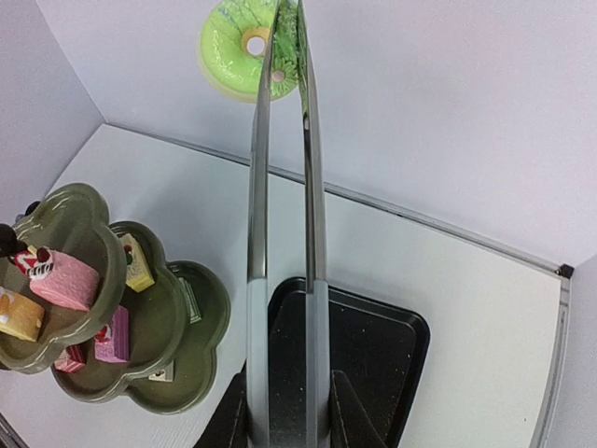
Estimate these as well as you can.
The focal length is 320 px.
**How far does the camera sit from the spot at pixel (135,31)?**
42.3 cm

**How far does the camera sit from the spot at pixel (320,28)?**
32.7 cm

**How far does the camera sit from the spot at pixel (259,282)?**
7.9 cm

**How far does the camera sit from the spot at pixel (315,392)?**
7.4 cm

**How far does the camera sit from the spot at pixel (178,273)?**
50.4 cm

